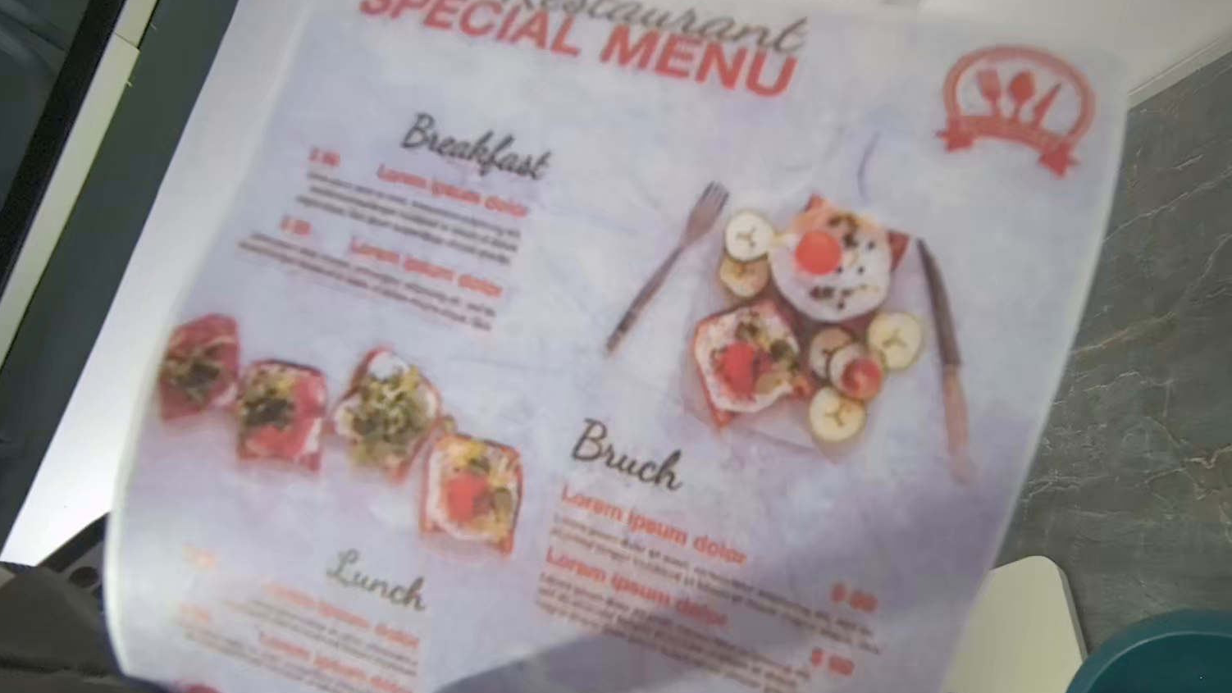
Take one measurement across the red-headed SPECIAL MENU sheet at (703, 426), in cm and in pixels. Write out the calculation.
Physical size ≈ 14.2 cm
Opposite edges: (207, 256), (1003, 530)
Size in the image = √((1003 - 207)² + (530 - 256)²) = 842 px
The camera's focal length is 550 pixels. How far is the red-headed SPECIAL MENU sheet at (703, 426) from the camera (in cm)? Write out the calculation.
Depth = focal length × physical size / size in the image = 550 × 14.2 / 842 = 9.3 cm
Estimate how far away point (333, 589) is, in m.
0.097
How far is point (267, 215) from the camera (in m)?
0.100
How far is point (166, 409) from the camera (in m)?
0.100
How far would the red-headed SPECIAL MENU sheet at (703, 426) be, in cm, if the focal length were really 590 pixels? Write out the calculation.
Depth = focal length × physical size / size in the image = 590 × 14.2 / 842 = 10.0 cm
